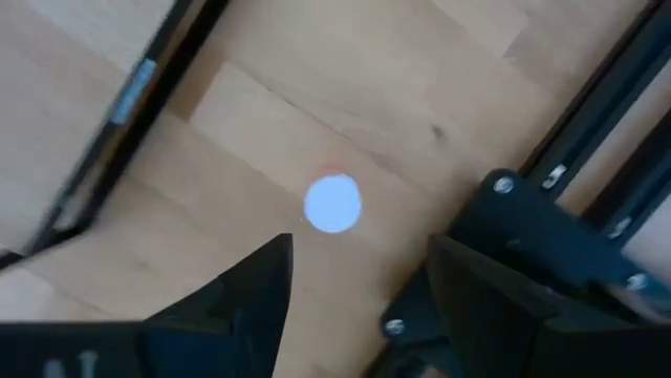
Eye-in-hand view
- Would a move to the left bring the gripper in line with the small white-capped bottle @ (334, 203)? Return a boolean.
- true
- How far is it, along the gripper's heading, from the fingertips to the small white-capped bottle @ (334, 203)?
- 50 mm forward.
